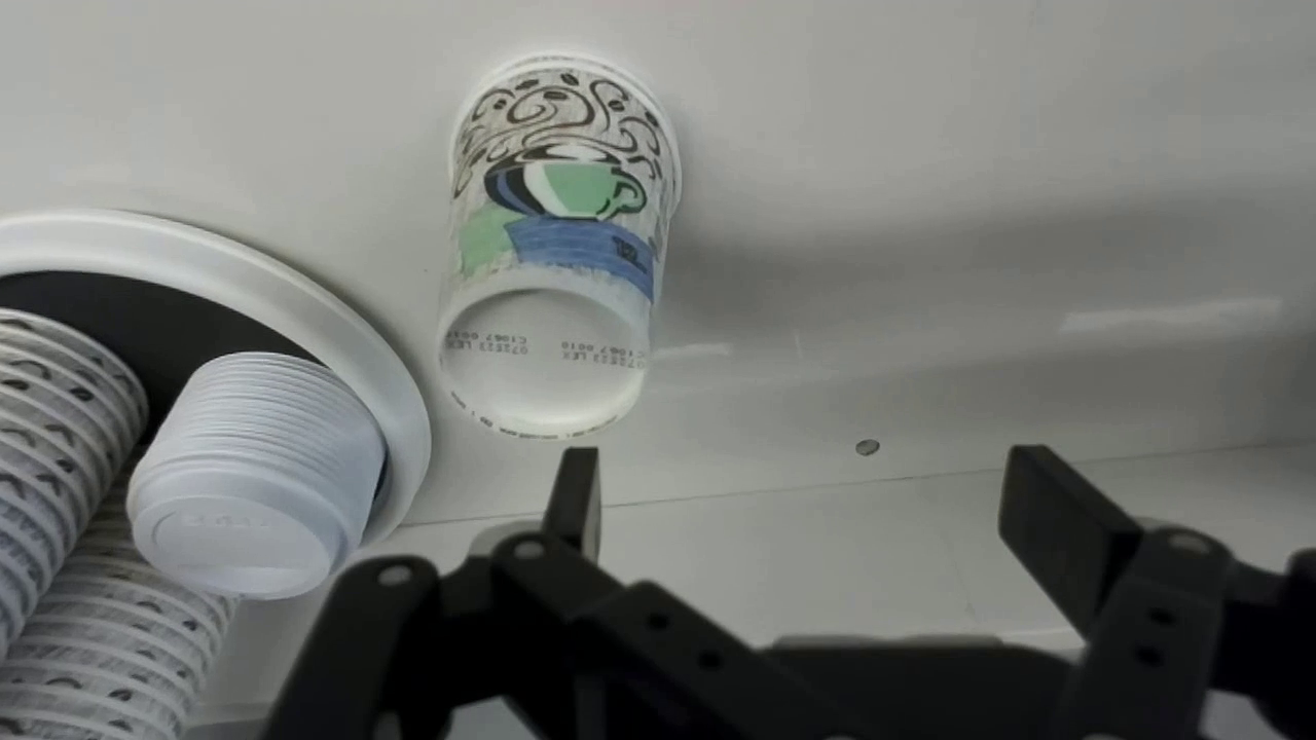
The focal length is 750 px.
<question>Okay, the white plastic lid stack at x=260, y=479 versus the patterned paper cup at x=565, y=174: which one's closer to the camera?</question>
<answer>The patterned paper cup</answer>
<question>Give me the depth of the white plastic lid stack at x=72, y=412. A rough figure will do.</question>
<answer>307 mm</answer>
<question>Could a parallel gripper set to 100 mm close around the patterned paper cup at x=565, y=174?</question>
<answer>Yes</answer>
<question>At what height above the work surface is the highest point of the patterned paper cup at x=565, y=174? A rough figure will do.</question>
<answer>133 mm</answer>
